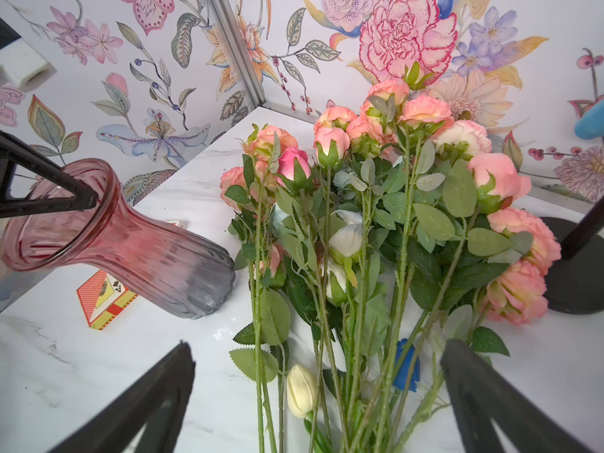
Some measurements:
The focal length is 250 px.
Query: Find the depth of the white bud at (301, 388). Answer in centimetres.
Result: 26.3 centimetres
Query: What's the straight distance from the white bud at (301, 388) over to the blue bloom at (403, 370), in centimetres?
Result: 10.4 centimetres
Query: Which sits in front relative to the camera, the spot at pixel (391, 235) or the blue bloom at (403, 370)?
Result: the blue bloom at (403, 370)
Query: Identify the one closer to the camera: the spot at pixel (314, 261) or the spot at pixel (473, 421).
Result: the spot at pixel (473, 421)
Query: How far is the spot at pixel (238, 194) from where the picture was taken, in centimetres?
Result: 35.1 centimetres
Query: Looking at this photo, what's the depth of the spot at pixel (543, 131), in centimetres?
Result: 31.0 centimetres
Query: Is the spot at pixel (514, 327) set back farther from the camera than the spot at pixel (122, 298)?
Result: no
